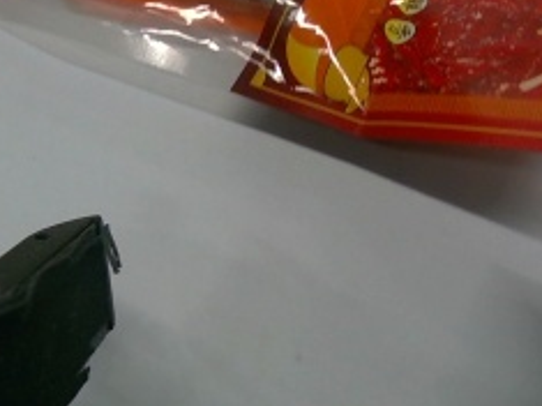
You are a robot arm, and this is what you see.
Operator: i need the depth for the large orange-red packet at [460, 33]
Tell me briefly.
Robot: Maybe 12.1 centimeters.
Operator: Camera-to-pixel [351, 289] range? Tell me briefly.
Robot: 11.1 centimeters from the camera.
Operator: Quick one: pixel [335, 314] nearer the lens than pixel [155, 102]?
Robot: Yes.
Operator: Tell me how far it is between the large orange-red packet at [460, 33] and pixel [98, 317]. Tell me briefly.
Robot: 10.3 centimeters or so.
Operator: Answer this for the image: pixel [271, 356] closer to the camera than pixel [98, 317]?
Robot: No.
Operator: How far does the camera sit from pixel [310, 250]? Tell me briefly.
Robot: About 11.7 centimeters.
Operator: Give me the depth of pixel [294, 70]. Tell me briefly.
Robot: The camera is 12.6 centimeters from pixel [294, 70].
Operator: How far are pixel [155, 102] and pixel [335, 314] from each other? Tell me briefly.
Robot: Around 7.8 centimeters, point to point.
